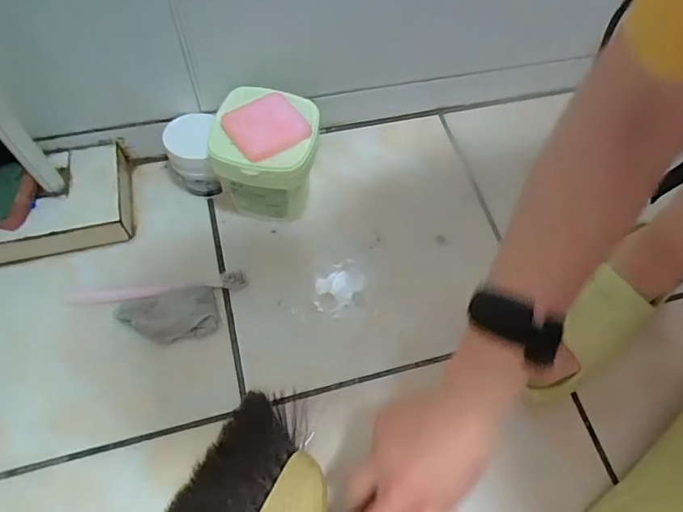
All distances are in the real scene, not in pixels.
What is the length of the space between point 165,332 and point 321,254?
0.572ft

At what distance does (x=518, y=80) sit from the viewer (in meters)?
0.601

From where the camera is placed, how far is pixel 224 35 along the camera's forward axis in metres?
0.416

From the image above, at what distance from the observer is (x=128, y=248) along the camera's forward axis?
1.575 feet

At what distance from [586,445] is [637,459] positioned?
42mm

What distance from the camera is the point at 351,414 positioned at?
423mm

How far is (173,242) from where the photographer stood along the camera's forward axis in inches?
19.46

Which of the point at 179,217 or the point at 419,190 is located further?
the point at 419,190

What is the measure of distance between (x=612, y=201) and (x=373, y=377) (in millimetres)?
261

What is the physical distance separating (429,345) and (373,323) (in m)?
0.059

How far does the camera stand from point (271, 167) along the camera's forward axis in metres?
0.414

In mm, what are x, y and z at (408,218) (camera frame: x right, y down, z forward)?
(79, -44, 536)

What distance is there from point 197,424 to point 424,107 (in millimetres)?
462

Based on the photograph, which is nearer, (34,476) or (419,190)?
(34,476)

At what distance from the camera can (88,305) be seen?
44.7 centimetres

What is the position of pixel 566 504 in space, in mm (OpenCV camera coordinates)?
(199, 219, 403)

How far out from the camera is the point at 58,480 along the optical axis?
1.281 feet

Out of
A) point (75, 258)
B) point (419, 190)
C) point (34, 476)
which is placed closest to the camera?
point (34, 476)

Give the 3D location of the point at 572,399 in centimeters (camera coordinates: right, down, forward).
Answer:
(21.7, 13.5, 42.9)

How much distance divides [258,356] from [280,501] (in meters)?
0.130

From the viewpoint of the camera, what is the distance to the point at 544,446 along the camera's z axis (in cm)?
42.2

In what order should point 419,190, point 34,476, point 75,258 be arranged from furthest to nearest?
point 419,190
point 75,258
point 34,476

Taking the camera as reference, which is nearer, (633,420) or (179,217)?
(633,420)
